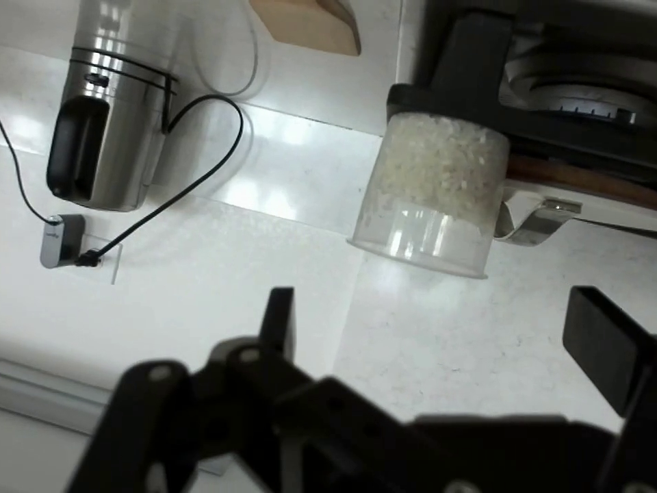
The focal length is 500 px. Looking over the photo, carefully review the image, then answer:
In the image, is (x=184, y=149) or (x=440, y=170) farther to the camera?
(x=184, y=149)

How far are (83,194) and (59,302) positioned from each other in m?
0.294

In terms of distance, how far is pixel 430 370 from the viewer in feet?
2.445

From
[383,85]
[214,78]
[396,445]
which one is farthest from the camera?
[214,78]

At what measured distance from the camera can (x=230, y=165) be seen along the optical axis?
0.759 metres

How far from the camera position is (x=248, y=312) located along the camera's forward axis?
790mm

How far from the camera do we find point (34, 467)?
651 mm

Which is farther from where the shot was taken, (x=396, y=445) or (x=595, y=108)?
(x=595, y=108)

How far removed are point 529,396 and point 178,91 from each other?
670mm

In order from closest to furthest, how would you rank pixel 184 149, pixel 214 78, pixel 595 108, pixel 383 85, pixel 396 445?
pixel 396 445 → pixel 595 108 → pixel 383 85 → pixel 214 78 → pixel 184 149

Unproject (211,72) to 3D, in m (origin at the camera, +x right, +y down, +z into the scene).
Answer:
(-0.129, -0.193, 0.559)

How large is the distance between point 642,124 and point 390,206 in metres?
0.197

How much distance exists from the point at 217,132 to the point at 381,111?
0.317m

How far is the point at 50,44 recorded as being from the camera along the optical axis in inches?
25.81

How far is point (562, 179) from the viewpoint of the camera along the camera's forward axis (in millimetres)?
249

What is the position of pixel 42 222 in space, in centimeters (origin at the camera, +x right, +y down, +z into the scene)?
(-46.1, -3.9, 81.6)

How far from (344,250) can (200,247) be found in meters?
0.226

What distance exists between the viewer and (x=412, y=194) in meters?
0.211

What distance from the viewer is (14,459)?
0.653m

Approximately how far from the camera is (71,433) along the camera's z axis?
0.747 m

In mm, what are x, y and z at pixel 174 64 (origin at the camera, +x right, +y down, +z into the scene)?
(-174, -206, 570)

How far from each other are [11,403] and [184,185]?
0.419 meters

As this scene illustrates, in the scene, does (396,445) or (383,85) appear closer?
(396,445)
